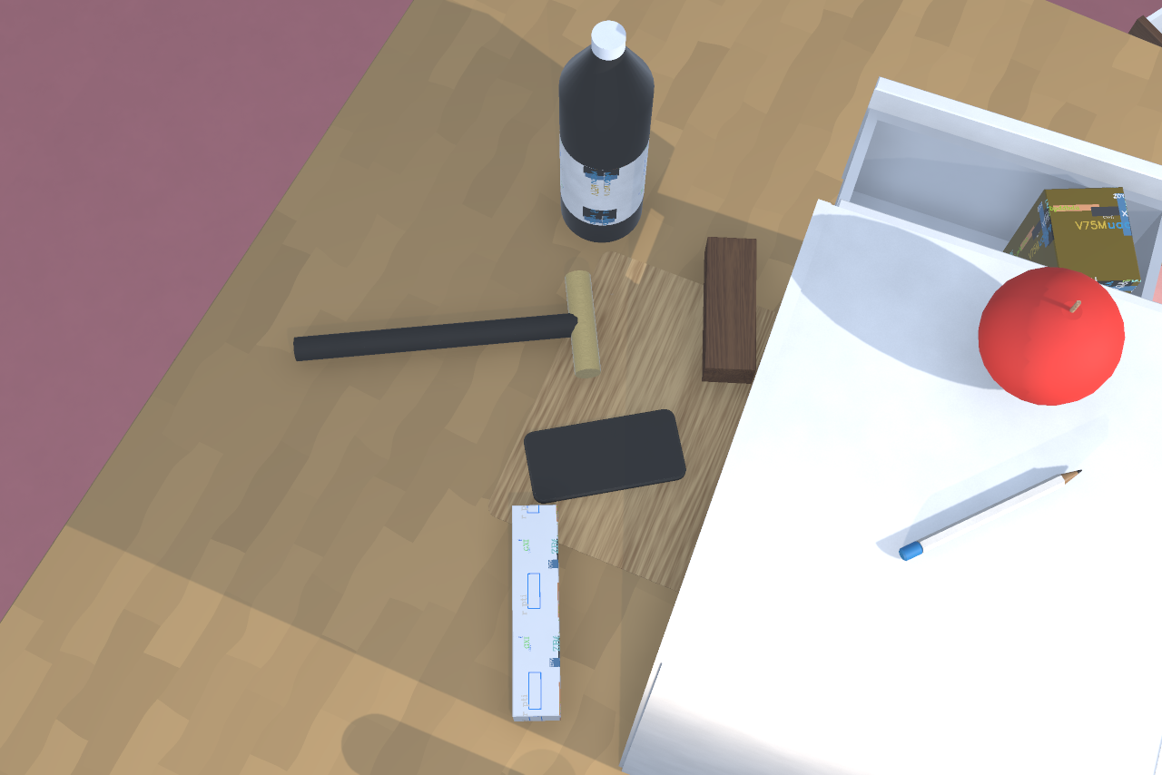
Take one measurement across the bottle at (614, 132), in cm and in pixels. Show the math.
Actual span ~ 8.5 cm
Endpoints: (559, 132), (649, 132)
Span in pixels = 649 - 559 = 90 px
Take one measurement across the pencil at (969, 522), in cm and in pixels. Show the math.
Actual span ~ 11.3 cm
Endpoints: (900, 556), (1081, 470)
Span in pixels = sqrt((1081 - 900)**2 + (556 - 470)**2) = 200 px
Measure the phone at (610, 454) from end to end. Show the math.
Actual span ~ 15.5 cm
Endpoints: (528, 469), (680, 442)
Span in pixels = sqrt((680 - 528)**2 + (469 - 442)**2) = 154 px
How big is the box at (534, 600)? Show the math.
Actual span ~ 20.1 cm
Endpoints: (533, 506), (537, 720)
Span in pixels = sqrt((537 - 533)**2 + (720 - 506)**2) = 214 px
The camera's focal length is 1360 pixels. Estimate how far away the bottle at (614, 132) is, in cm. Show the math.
Distance from the camera = focal length * actual span / span in pixels = 1360 * 8.5 / 90 = 128.4 cm
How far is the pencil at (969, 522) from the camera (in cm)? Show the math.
Distance from the camera = focal length * actual span / span in pixels = 1360 * 11.3 / 200 = 76.8 cm
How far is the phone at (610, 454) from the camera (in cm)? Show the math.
Distance from the camera = focal length * actual span / span in pixels = 1360 * 15.5 / 154 = 136.9 cm
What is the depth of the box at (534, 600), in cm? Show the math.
Distance from the camera = focal length * actual span / span in pixels = 1360 * 20.1 / 214 = 127.7 cm
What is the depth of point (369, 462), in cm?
136.8
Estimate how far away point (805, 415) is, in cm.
75.5
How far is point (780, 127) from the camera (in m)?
1.508
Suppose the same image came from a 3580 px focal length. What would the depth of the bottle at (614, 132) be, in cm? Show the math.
Distance from the camera = focal length * actual span / span in pixels = 3580 * 8.5 / 90 = 338.1 cm
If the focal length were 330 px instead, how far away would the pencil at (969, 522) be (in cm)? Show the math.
Distance from the camera = focal length * actual span / span in pixels = 330 * 11.3 / 200 = 18.6 cm
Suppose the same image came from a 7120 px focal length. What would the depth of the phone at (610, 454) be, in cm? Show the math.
Distance from the camera = focal length * actual span / span in pixels = 7120 * 15.5 / 154 = 716.6 cm
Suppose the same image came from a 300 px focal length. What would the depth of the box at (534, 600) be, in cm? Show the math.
Distance from the camera = focal length * actual span / span in pixels = 300 * 20.1 / 214 = 28.2 cm
